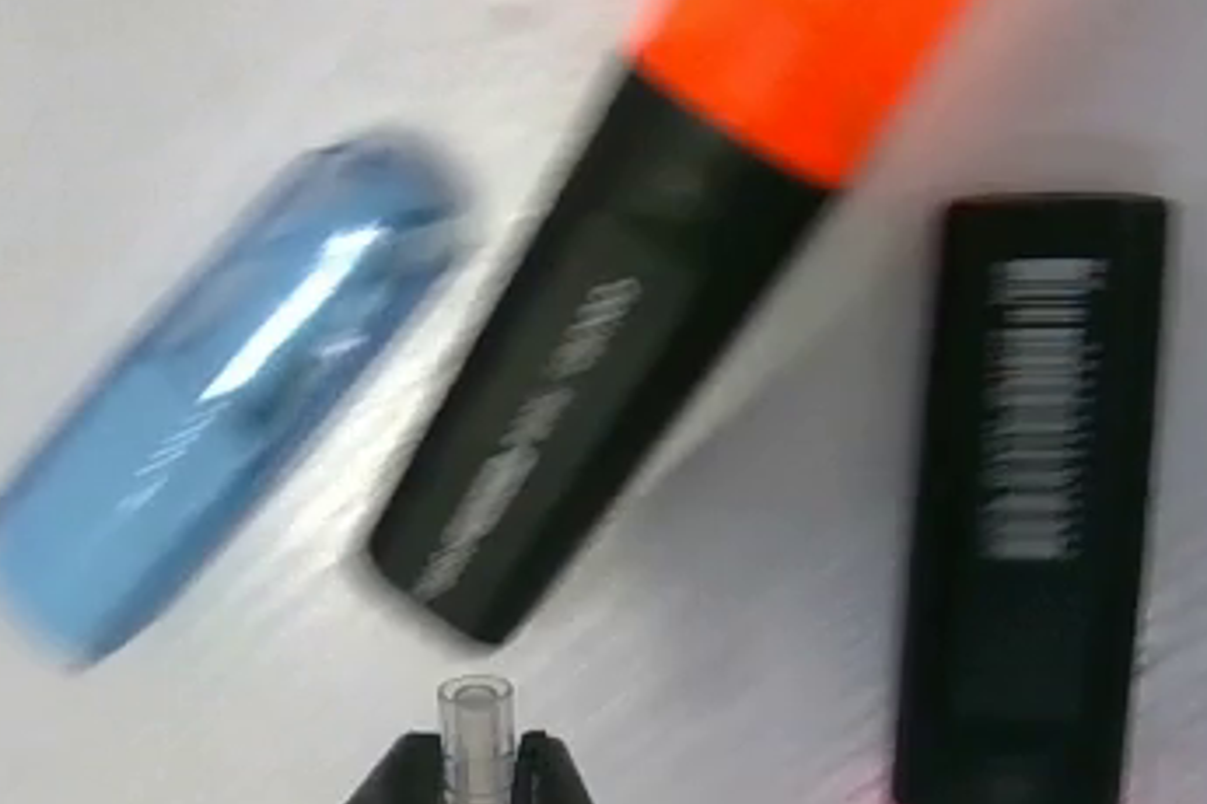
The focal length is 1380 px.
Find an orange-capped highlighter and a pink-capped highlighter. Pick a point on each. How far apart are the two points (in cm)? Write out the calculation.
Orange-capped highlighter: pixel (680, 221), depth ≈ 14.6 cm
Pink-capped highlighter: pixel (1023, 644), depth ≈ 15.4 cm
Difference across the image ≈ 6.0 cm
Depth difference = 15.4 − 14.6 = 0.8 cm
Straight-line distance = √(difference across the image² + depth difference²) = √(6.0² + 0.8²) = 6.1 cm
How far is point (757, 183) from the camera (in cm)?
14.2
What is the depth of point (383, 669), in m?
0.20
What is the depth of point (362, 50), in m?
0.16
